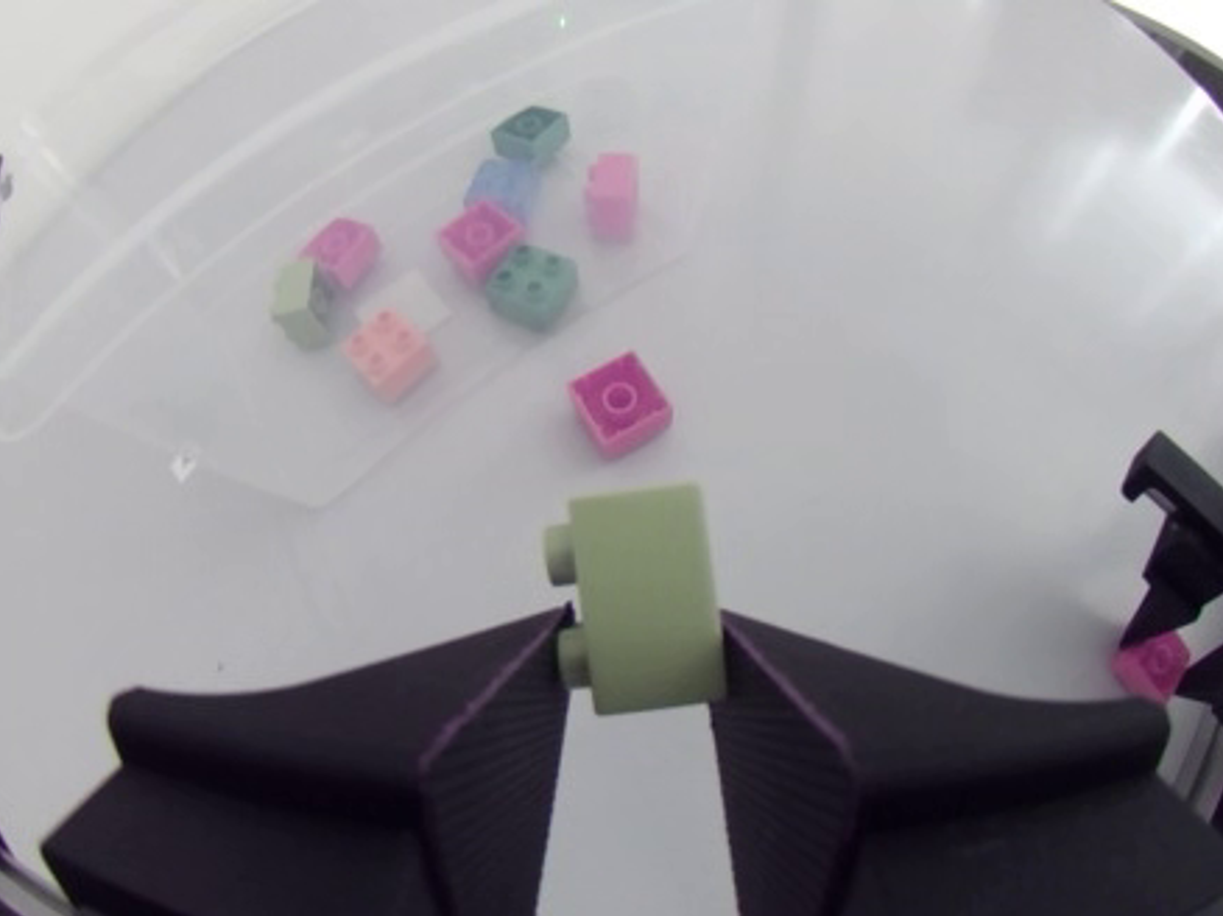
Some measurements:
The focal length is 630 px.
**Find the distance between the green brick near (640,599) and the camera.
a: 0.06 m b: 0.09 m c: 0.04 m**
b

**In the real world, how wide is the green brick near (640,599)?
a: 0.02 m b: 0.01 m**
a

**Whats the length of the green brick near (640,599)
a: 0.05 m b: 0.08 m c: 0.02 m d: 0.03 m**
d

